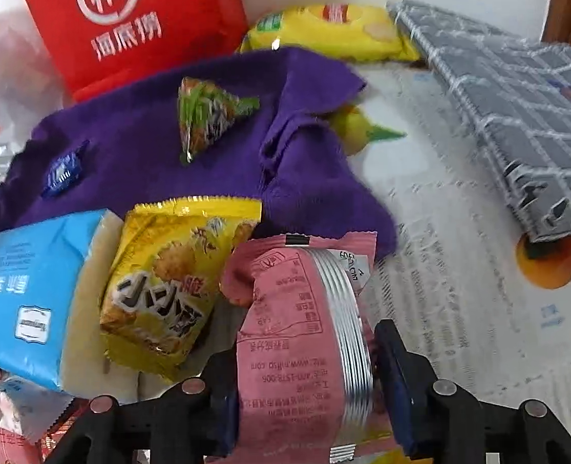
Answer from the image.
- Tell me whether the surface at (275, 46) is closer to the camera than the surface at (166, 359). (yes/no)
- No
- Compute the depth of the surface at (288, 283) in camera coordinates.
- 9.6 cm
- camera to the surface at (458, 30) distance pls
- 27.7 cm
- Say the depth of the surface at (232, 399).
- 7.5 cm
